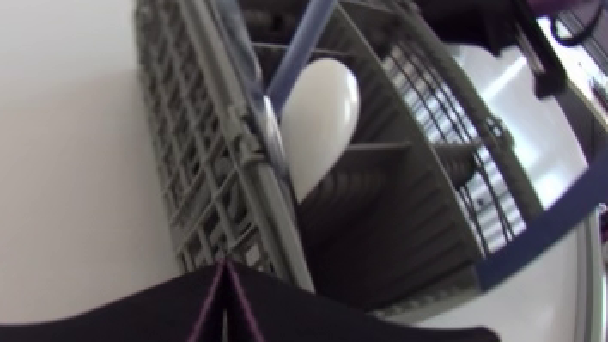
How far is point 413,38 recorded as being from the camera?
0.23 m

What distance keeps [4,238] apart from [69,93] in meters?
0.11

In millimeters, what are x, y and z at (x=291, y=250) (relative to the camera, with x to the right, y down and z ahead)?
(-3, 24, 115)

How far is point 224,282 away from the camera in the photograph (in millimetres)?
91

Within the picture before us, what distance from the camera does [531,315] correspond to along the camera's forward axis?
12.36 inches

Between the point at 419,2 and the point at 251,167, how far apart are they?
7.43 inches

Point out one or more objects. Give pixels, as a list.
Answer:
- white spoon (320, 119)

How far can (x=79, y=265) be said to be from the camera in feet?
0.55

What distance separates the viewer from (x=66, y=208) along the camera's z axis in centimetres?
18.0

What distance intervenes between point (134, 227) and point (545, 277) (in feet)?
1.33

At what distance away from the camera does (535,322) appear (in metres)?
0.31

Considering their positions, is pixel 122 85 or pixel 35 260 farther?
pixel 122 85

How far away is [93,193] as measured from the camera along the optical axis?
0.19m

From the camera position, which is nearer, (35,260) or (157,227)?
(35,260)

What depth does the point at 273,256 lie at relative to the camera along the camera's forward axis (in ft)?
0.38

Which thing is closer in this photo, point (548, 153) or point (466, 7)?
point (466, 7)

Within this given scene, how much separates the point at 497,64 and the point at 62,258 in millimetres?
718

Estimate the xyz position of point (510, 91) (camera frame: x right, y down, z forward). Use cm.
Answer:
(36.1, -13.0, 59.4)
